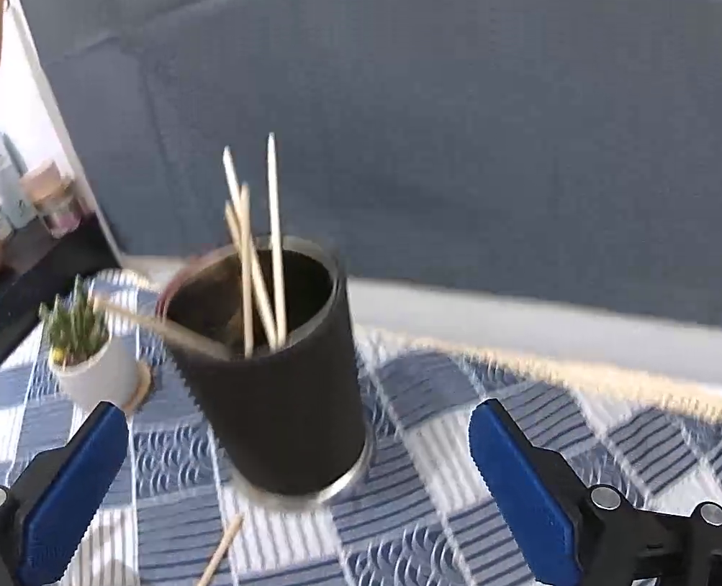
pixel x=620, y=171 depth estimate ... 30.2 centimetres
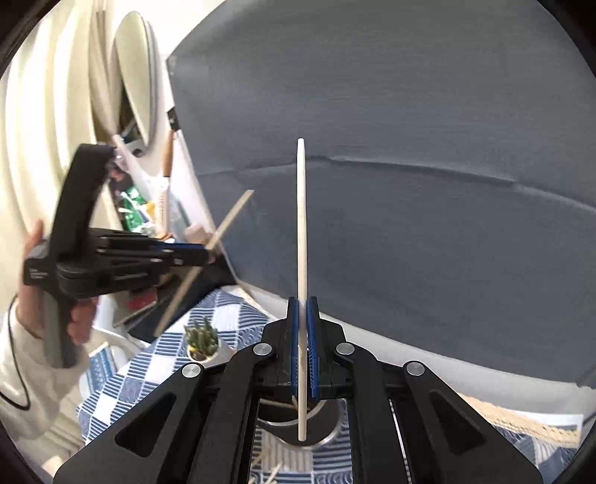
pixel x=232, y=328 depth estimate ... 48.0 centimetres
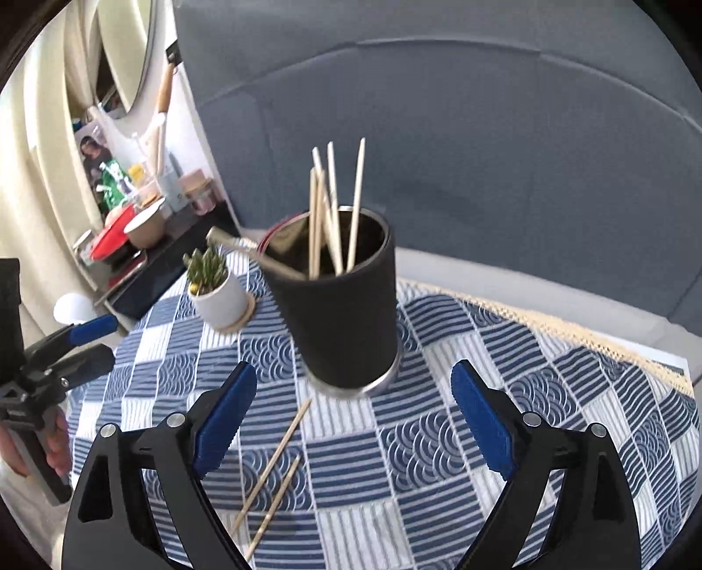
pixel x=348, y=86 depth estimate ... 26.8 centimetres
